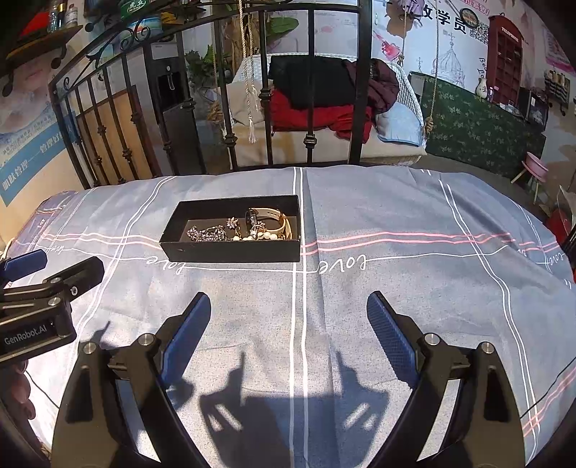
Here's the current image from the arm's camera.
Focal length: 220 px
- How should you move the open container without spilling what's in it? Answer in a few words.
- Keep it level and move slowly.
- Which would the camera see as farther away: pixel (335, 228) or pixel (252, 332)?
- pixel (335, 228)
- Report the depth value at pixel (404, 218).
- 32.8 cm
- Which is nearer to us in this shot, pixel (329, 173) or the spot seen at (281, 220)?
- the spot seen at (281, 220)
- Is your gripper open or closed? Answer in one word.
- Open
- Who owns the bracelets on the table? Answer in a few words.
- I can't tell from the photo.
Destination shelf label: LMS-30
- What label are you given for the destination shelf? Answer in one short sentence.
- The destination shelf label is LMS-30.
